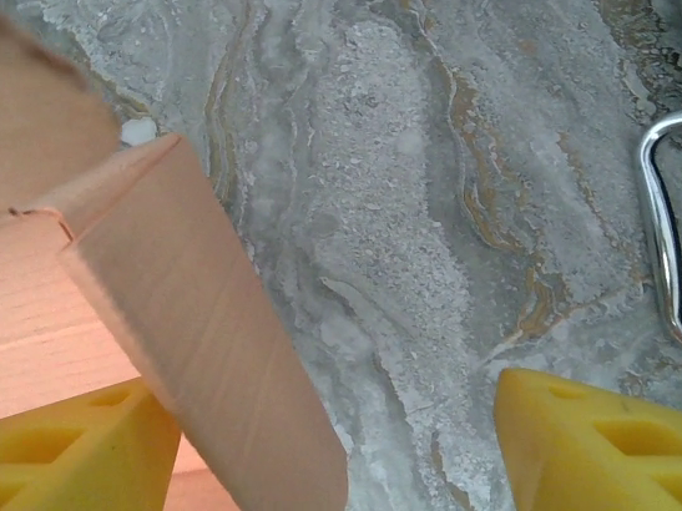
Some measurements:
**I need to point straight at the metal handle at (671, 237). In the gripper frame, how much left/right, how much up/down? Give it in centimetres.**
right: 14.3, then down: 2.5

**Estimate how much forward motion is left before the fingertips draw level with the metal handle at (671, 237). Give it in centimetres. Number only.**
11.1

